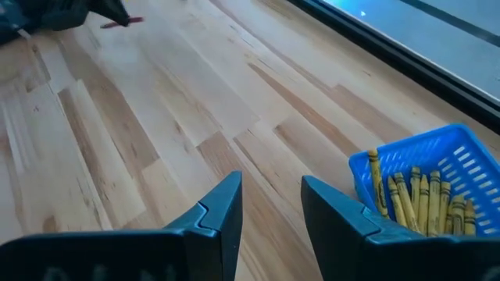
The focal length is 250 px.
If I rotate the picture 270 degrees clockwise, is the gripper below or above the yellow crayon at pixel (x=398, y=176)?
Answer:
below
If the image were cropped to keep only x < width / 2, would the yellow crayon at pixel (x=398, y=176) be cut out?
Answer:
yes
